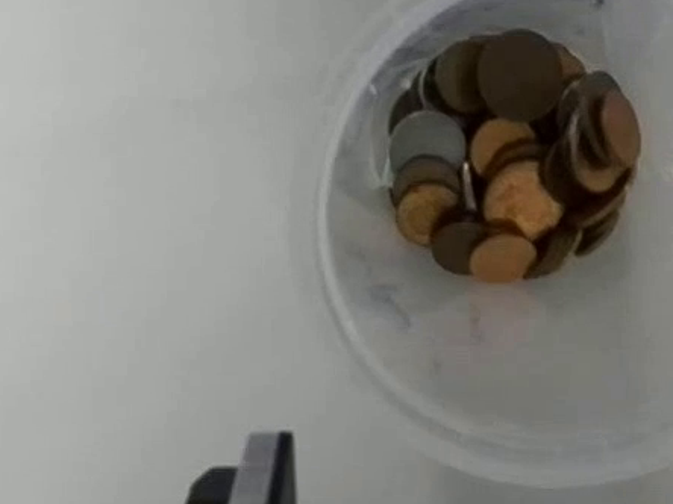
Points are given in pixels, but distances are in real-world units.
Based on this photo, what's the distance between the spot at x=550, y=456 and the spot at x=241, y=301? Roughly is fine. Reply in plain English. From the spot at x=550, y=456 to the spot at x=241, y=301 it is 5 in.
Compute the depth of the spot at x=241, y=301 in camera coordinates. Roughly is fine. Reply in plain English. The distance between the lens and the spot at x=241, y=301 is 13 in.
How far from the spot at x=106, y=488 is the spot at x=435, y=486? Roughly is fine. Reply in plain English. The spot at x=435, y=486 and the spot at x=106, y=488 are 4 in apart.
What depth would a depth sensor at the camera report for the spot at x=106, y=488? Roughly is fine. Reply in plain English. The depth of the spot at x=106, y=488 is 14 in.
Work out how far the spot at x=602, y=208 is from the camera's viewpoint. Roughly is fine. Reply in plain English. Along the camera's viewing axis, the spot at x=602, y=208 is 12 in out.
